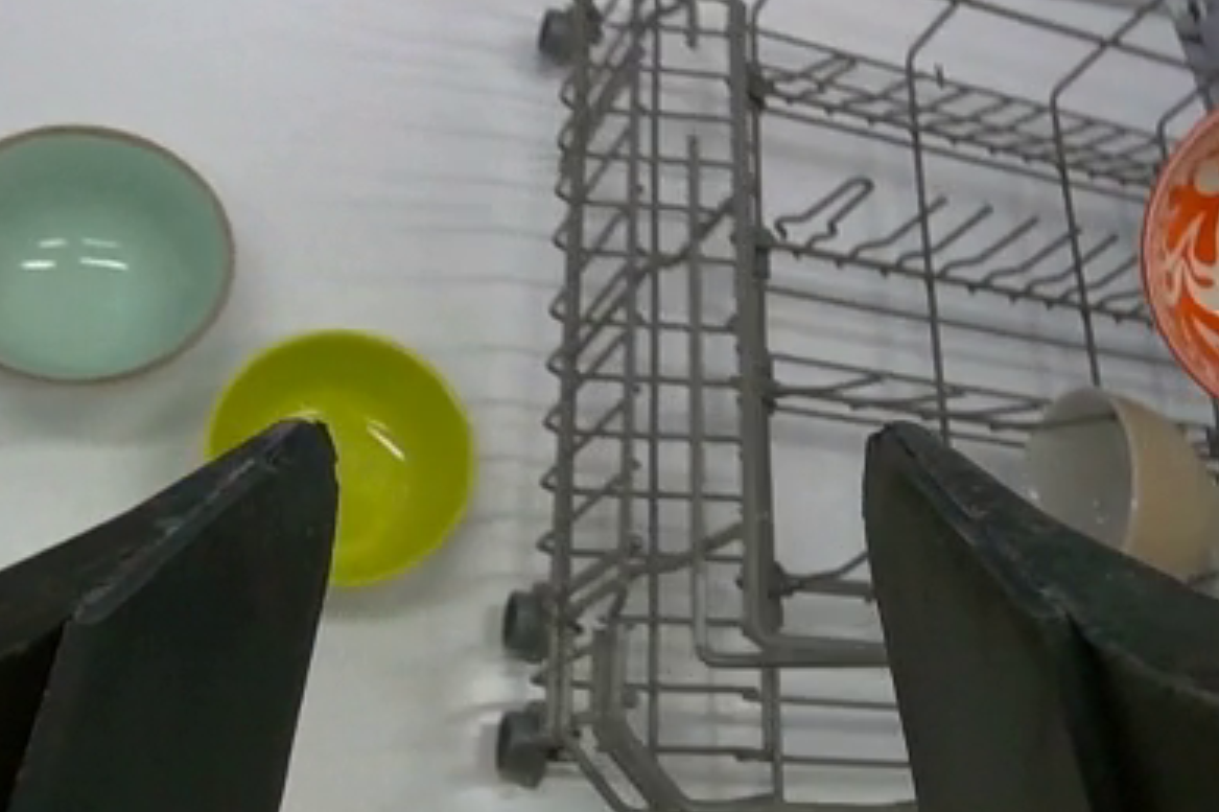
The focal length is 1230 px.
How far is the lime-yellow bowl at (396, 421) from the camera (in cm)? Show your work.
Actual size ≈ 11.3 cm
Opposite edges: (263, 352), (444, 538)
Size in pixels = √((444 − 263)² + (538 − 352)²) = 260 px
Depth = focal length × actual size / size in pixels = 1230 × 11.3 / 260 = 53.5 cm
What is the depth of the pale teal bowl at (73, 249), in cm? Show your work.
Actual size ≈ 10.8 cm
Opposite edges: (75, 126), (75, 380)
Size in pixels = 380 − 126 = 254 px
Depth = focal length × actual size / size in pixels = 1230 × 10.8 / 254 = 52.3 cm
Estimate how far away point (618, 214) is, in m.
0.658
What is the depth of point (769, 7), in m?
0.780
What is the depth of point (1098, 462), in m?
0.617
